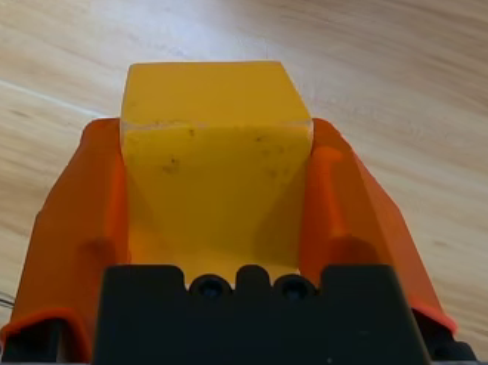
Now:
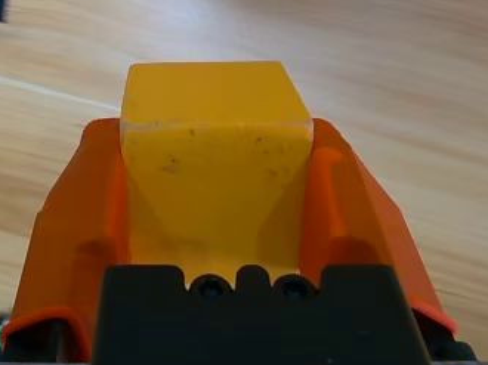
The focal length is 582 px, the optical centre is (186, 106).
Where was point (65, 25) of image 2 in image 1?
[5, 19]
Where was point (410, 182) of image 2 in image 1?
hidden
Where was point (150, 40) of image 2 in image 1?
[80, 37]
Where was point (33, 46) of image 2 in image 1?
out of view
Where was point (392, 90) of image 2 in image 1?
hidden
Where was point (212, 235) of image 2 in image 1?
moved
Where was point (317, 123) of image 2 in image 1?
on the gripper
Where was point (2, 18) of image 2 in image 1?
out of view
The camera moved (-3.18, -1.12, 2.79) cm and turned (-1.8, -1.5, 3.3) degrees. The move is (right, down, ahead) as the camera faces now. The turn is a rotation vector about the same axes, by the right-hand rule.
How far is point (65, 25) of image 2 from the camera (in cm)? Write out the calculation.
Same point in image 1: (5, 19)
Lens distortion: small
Without the rotation = (5, 19) rotated by (1.8, 1.5, -3.3) degrees = (16, 11)
Parallax in x = 16 - 65 = -49 px
Pixels from centre = 16 - 186 = -170 px
Depth = (focal length · move right - pixels from centre · move ahead) / parallax = (582 · (-3.18) - (-170) · 2.79) / (-49) = (-1850.76 - (-474.3)) / (-49) = -1376.46 / (-49) = 28.1 cm
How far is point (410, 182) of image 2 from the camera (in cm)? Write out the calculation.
Same point in image 1: hidden, so can't triangulate
Depth ≈ 27.7 cm
